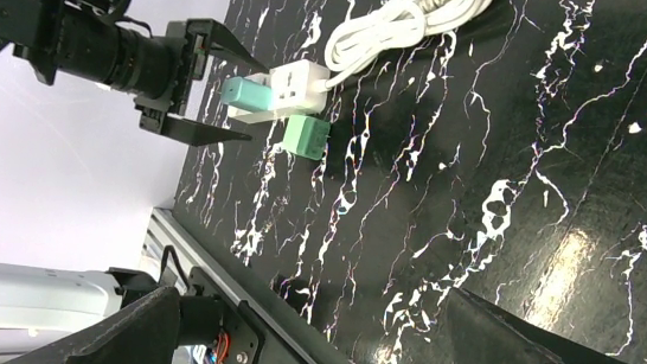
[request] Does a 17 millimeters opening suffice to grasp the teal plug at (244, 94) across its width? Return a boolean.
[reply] false
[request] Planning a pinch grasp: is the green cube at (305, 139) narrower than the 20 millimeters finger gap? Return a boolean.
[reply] false
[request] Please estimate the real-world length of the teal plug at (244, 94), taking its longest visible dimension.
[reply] Measured end to end, the teal plug at (244, 94) is approximately 54 millimeters.
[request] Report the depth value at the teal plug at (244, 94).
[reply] Looking through the camera, the teal plug at (244, 94) is about 507 millimeters away.
